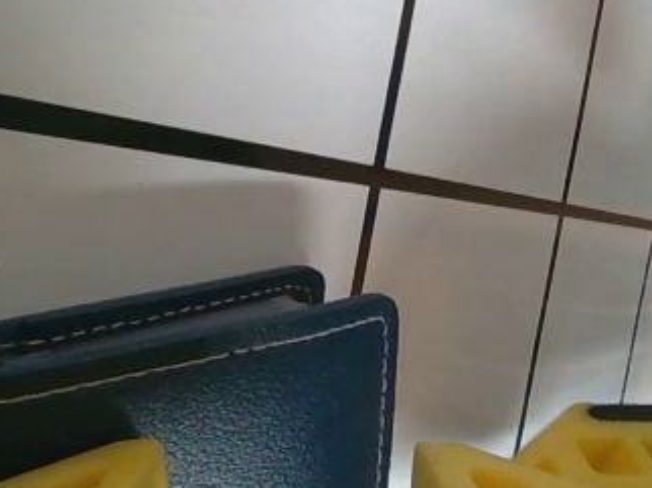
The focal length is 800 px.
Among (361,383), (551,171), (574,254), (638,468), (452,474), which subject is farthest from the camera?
(574,254)

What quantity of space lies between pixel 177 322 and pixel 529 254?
134 mm

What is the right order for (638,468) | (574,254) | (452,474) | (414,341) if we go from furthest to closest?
(574,254) > (414,341) > (638,468) > (452,474)

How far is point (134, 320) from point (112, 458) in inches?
1.12

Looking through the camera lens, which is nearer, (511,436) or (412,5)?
(412,5)

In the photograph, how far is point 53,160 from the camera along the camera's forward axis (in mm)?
98

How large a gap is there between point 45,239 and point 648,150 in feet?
0.814

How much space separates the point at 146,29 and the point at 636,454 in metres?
0.117

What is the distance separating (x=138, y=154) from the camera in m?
0.108

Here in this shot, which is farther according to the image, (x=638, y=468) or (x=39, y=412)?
(x=638, y=468)

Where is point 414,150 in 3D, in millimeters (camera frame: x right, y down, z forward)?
(18, -19, 165)

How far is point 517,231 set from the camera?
21.5 centimetres

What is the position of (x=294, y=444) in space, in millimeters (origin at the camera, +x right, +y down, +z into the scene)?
(-4, 27, 111)

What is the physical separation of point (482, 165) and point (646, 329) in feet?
0.591

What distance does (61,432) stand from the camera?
3.38 inches

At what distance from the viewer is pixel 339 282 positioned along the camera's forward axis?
153 millimetres

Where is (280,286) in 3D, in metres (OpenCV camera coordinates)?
(-0.008, 0.007, 0.134)

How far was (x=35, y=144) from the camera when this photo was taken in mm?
95

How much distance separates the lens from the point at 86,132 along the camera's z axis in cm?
10.1

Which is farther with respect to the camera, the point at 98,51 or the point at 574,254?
the point at 574,254

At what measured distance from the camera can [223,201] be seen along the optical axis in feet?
0.406

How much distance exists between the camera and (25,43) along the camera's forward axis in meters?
0.091

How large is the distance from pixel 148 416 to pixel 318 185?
6.1cm
